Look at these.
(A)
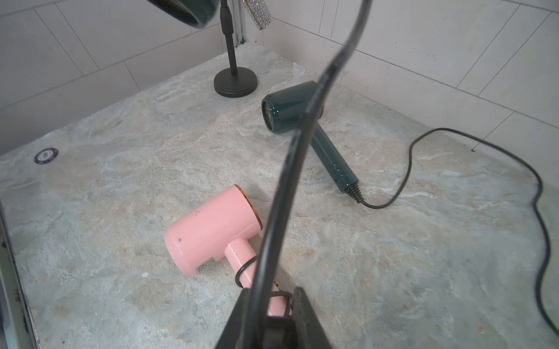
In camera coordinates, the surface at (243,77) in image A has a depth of 20.9 inches.
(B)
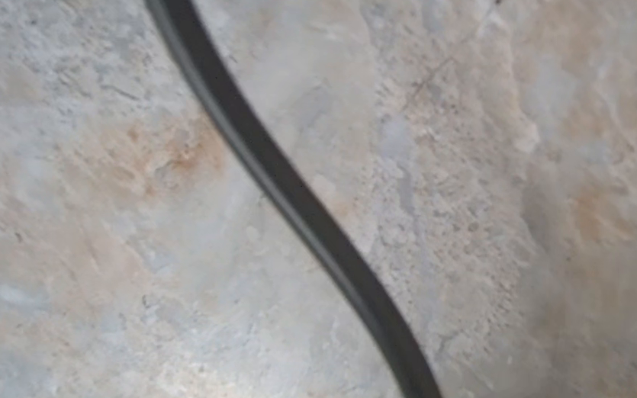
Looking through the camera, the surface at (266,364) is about 4.4 inches away.
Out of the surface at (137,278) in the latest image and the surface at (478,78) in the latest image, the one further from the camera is the surface at (137,278) in the latest image.
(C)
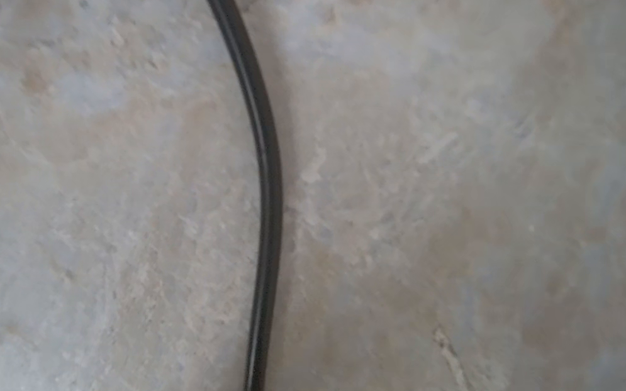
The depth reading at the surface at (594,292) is 4.2 inches.
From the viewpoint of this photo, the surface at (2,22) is 3.3 inches away.
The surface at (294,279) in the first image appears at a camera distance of 10.9 inches.
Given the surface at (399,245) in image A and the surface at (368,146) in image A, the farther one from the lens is the surface at (368,146) in image A.
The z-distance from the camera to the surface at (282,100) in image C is 3.7 inches.
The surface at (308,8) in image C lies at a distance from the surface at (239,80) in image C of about 0.8 inches.
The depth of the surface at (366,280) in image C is 3.8 inches.
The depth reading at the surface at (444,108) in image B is 3.8 inches.
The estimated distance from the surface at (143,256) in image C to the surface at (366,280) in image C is 2.0 inches.
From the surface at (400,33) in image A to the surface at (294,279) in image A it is 19.5 inches.
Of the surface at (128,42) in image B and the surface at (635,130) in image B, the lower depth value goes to the surface at (635,130) in image B.
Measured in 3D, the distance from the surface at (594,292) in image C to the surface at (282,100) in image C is 3.3 inches.
